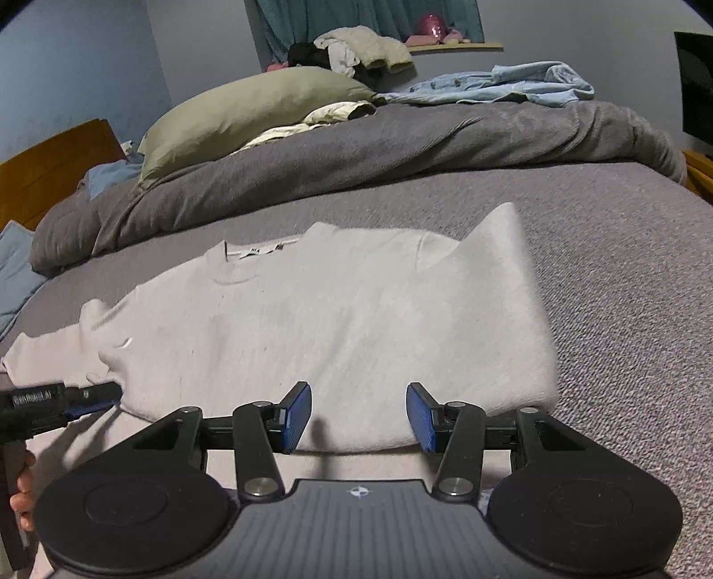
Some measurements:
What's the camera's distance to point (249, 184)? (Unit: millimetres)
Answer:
593
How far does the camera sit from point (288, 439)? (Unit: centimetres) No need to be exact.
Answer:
9
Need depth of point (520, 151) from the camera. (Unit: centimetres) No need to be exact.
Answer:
49
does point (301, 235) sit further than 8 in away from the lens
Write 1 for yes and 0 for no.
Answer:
1
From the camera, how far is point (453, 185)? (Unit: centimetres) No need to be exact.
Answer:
48
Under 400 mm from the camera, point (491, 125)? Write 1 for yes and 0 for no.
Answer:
0
